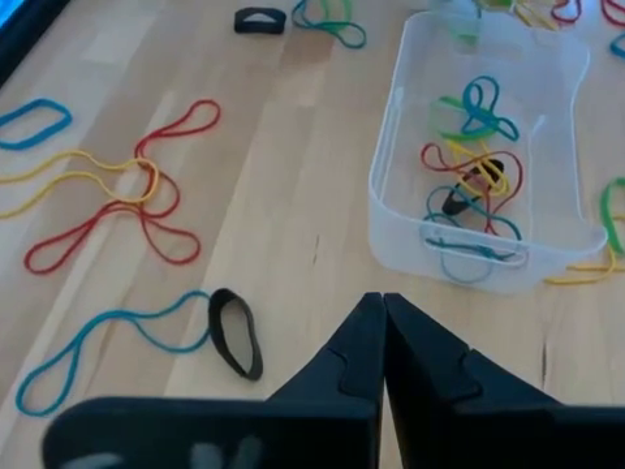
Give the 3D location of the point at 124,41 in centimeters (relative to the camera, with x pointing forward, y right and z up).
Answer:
(43.1, -18.9, 19.5)

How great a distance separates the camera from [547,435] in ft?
0.111

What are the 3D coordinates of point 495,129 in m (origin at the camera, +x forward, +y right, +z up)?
(0.362, 0.160, 0.092)

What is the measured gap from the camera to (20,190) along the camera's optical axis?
33.9cm

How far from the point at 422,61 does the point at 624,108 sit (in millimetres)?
204

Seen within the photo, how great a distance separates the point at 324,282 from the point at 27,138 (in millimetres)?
284

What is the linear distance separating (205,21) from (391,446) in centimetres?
43.3

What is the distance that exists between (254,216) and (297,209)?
3.4 centimetres

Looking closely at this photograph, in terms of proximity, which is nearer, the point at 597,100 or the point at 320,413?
the point at 320,413

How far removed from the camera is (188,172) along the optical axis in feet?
1.143

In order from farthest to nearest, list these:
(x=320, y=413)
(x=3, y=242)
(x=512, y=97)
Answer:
(x=512, y=97), (x=3, y=242), (x=320, y=413)

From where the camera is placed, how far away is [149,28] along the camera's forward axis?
0.441 m

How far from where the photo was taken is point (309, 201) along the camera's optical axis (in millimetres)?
334

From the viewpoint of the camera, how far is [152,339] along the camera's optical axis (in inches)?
11.00

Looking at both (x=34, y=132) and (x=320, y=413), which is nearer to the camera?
(x=320, y=413)

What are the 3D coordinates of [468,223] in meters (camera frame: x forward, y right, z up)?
(0.322, 0.121, 0.009)

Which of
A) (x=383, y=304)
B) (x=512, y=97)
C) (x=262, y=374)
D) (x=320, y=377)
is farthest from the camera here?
(x=512, y=97)

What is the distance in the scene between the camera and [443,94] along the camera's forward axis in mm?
394

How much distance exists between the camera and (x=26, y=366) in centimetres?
27.1

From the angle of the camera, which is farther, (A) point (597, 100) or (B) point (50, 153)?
(A) point (597, 100)

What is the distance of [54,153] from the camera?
358 millimetres

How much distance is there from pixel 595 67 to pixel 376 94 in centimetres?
23.3

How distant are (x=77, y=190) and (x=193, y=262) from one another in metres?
0.118
